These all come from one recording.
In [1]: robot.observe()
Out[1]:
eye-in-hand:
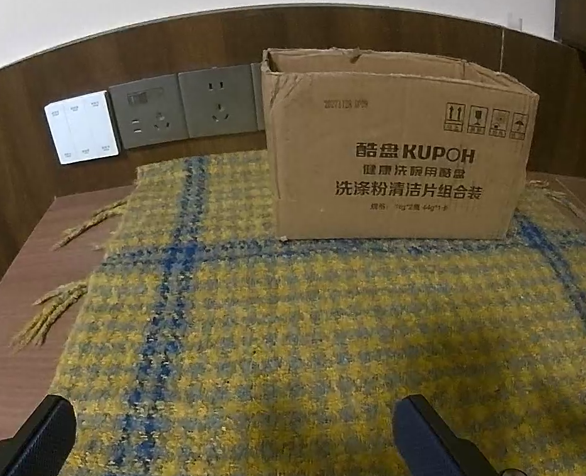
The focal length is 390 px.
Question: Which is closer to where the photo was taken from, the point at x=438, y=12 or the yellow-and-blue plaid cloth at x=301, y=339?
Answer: The yellow-and-blue plaid cloth at x=301, y=339 sits closer.

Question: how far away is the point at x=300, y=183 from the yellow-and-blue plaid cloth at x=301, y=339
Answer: It's about 4.9 inches.

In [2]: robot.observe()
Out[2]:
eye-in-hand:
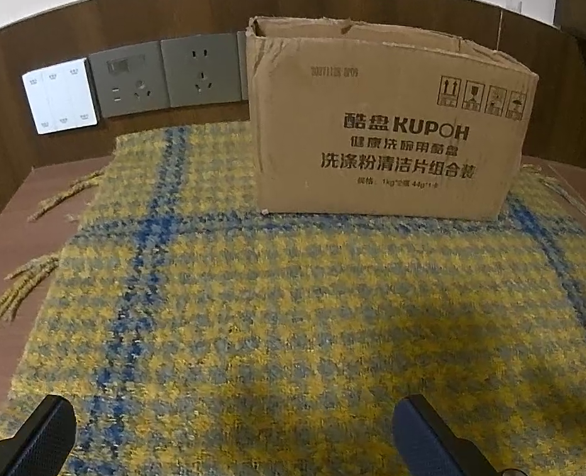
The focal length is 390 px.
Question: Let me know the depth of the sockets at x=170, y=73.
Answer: 15.6 inches.

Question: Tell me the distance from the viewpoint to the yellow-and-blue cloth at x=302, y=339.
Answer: It's roughly 9.1 inches from the lens.

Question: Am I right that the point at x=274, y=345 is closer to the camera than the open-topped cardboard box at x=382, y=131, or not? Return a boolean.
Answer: true

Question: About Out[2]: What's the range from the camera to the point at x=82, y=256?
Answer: It's 10.9 inches away.

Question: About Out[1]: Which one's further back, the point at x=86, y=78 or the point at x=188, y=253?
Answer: The point at x=86, y=78, by depth.

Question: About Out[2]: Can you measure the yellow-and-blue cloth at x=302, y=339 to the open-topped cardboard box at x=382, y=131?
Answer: Estimated: 6.5 inches.

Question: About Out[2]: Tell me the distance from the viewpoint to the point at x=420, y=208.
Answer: I'd say 13.0 inches.

